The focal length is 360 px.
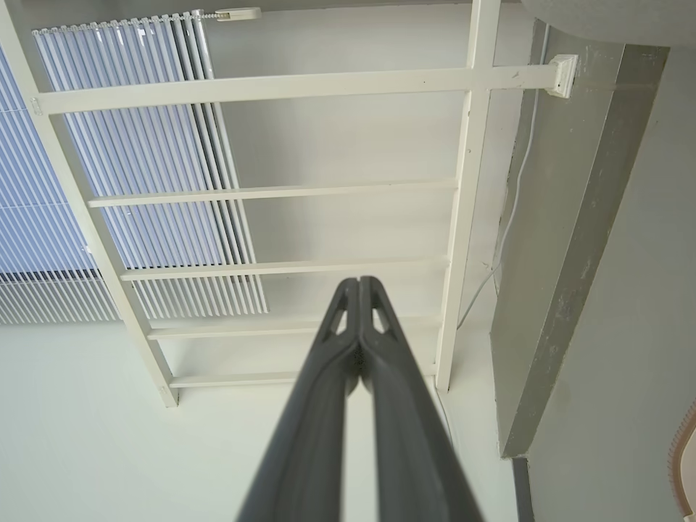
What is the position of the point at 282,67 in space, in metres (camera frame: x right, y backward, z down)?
(-0.160, -0.859, -0.473)

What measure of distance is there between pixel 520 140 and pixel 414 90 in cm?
34.8

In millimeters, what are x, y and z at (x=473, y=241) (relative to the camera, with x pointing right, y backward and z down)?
(371, -1051, -58)

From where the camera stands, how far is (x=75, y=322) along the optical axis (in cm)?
122.8

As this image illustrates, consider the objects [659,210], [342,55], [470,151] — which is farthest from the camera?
[342,55]

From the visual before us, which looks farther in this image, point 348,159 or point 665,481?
point 348,159

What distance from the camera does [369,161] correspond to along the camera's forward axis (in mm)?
972

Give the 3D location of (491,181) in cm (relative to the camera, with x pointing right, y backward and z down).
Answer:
(39.4, -96.6, -21.6)

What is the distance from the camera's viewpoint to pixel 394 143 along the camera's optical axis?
3.109 ft

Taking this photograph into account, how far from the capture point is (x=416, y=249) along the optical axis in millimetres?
1106

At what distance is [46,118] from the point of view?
26.34 inches

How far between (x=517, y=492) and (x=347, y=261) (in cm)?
85.2

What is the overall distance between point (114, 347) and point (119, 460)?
35.1 cm

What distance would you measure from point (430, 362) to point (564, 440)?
376 mm

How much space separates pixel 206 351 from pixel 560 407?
0.988 m

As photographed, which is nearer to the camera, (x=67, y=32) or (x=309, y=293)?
(x=67, y=32)

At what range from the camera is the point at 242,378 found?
1.053 meters

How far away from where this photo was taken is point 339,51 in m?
0.841

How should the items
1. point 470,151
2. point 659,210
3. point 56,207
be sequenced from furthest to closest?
point 56,207
point 470,151
point 659,210

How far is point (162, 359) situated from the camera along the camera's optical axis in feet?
3.378

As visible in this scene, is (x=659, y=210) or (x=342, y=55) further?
(x=342, y=55)

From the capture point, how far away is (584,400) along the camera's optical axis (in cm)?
75.3

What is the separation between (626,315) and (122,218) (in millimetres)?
1175
